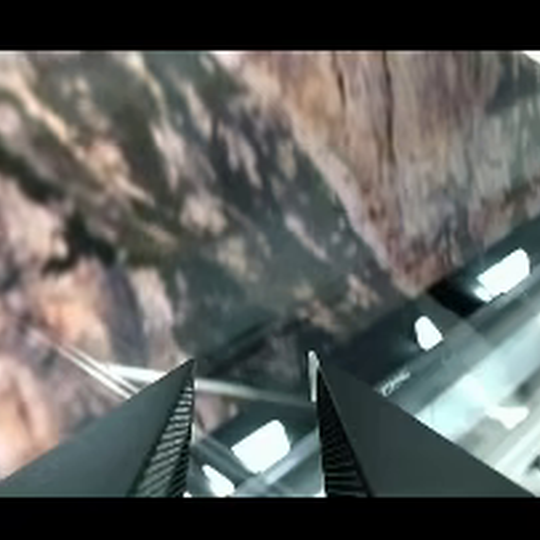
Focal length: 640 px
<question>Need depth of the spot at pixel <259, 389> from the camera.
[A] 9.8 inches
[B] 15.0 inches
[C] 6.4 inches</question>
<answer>[B]</answer>
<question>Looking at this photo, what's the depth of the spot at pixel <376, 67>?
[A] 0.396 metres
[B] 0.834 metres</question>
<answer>[A]</answer>
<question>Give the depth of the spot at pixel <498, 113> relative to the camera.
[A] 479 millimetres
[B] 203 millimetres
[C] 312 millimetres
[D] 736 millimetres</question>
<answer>[A]</answer>
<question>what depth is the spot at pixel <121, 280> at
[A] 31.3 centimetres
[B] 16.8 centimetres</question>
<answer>[A]</answer>
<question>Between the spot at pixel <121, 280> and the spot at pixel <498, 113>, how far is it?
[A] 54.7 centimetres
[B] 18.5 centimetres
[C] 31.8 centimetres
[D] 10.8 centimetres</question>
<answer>[C]</answer>
